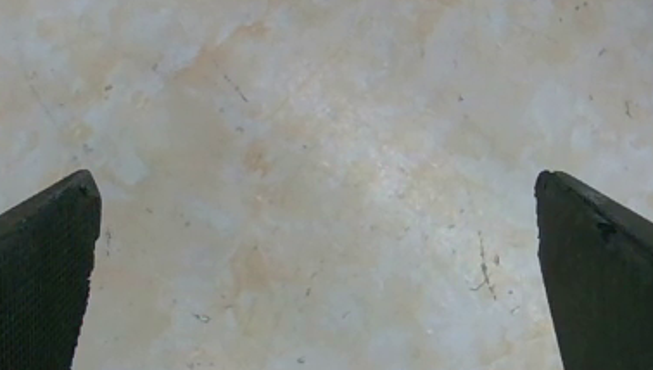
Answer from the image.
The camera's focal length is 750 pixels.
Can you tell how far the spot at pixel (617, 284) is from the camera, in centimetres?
11.1 cm
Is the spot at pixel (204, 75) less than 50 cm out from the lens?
Yes
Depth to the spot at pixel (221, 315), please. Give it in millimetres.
329 mm
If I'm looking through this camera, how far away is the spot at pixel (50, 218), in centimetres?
12.2 cm
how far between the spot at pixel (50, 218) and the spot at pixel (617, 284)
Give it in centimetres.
8.8 cm
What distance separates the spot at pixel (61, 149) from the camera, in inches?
12.6 in
